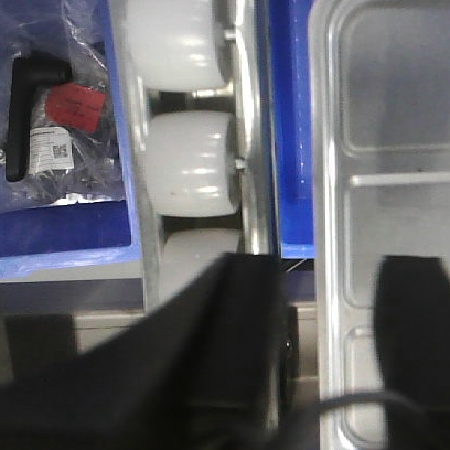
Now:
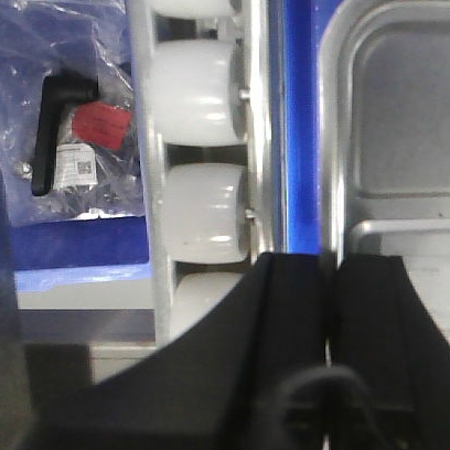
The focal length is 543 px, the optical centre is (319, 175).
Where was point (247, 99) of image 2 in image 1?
[232, 39]
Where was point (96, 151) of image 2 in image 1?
[71, 134]
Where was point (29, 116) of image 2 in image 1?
out of view
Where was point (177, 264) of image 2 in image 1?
[163, 218]
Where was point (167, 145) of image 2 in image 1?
[148, 90]
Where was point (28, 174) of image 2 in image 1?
[1, 160]
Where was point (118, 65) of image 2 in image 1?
[91, 45]
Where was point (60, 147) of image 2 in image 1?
[33, 130]
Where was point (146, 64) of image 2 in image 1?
[122, 2]
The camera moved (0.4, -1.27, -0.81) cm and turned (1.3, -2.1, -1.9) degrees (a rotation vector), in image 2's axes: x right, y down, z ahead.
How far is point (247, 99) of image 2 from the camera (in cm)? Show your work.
Match in image 1: (232, 39)
Lens distortion: small
With the camera's turn undone = (232, 39) rotated by (-1.3, 2.1, 1.9) degrees = (257, 50)
Parallax in y = 50 − 99 = -49 px
Pixels from centre = 50 − 175 = -125 px
Depth = (focal length × move down − pixels from centre × move ahead) ÷ parallax = (543 × (-1.27) − (-125) × (-0.81)) ÷ (-49) = (-689.61 − 101.25) ÷ (-49) = -790.86 ÷ (-49) = 16.1 cm
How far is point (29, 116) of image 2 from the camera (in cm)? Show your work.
Match in image 1: out of view, so can't triangulate
Estimated depth ≈ 60.8 cm
